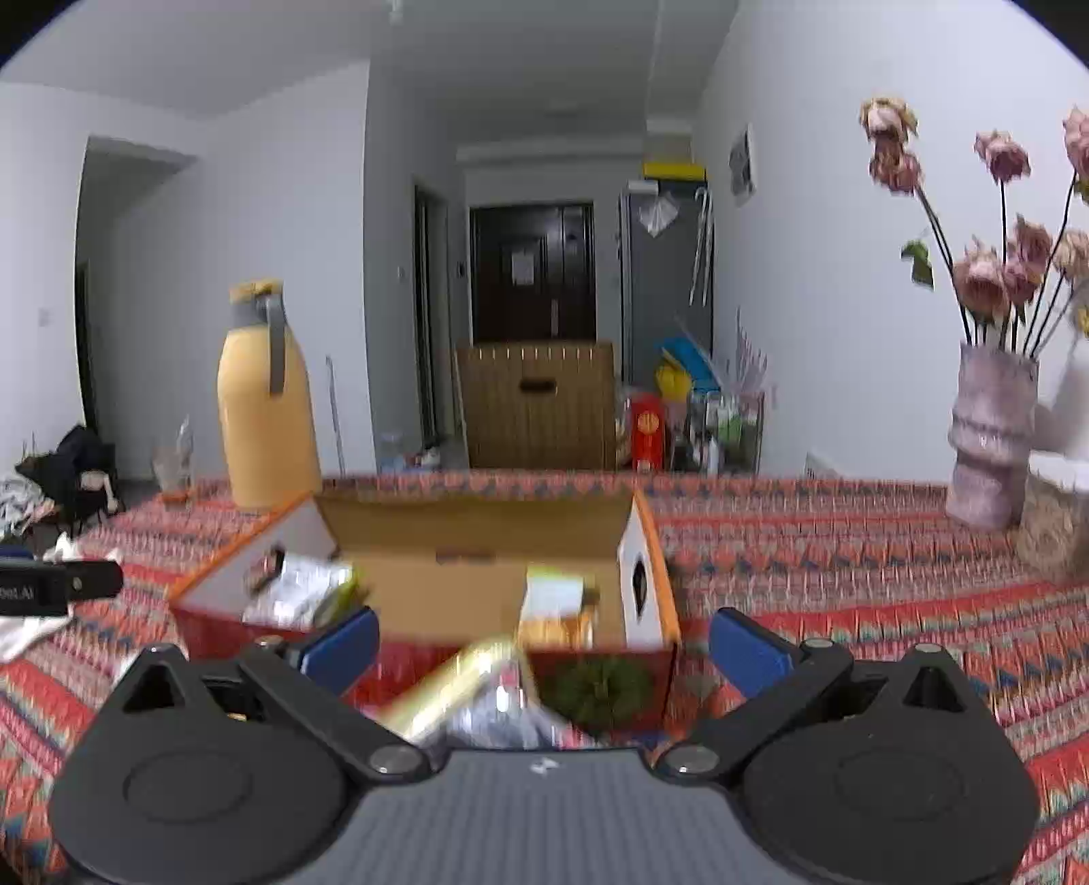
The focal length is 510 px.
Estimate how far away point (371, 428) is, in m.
2.832
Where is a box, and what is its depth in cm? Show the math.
Location: (538, 407)
Opposite edges: (461, 406), (615, 406)
Size in pixels = 615 - 461 = 154 px
Actual size: about 37.9 cm
Distance from the camera = focal length * actual size / size in pixels = 510 * 37.9 / 154 = 125.5 cm
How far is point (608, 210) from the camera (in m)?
4.239
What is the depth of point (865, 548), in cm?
47.1
